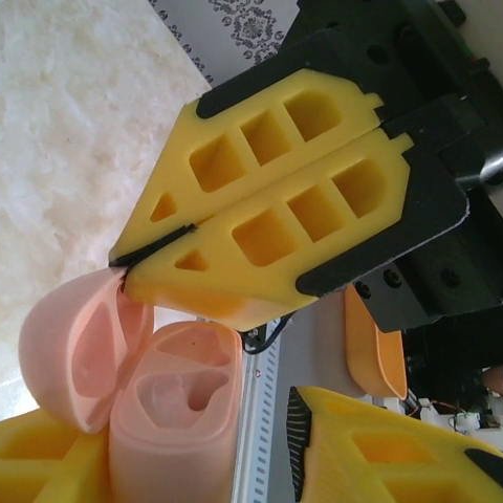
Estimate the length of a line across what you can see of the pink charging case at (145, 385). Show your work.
True size ~ 3.7 cm
Edges: (27, 383), (242, 387)
Apparent size = sqrt((242 - 27)**2 + (387 - 383)**2) = 215 px
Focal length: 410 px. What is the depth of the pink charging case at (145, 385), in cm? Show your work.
Depth = focal length * true size / apparent size = 410 * 3.7 / 215 = 7.1 cm
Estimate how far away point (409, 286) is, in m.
0.125
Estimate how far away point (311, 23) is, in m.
0.116
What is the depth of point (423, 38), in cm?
9.4
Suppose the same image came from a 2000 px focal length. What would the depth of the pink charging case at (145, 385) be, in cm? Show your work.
Depth = focal length * true size / apparent size = 2000 * 3.7 / 215 = 34.4 cm
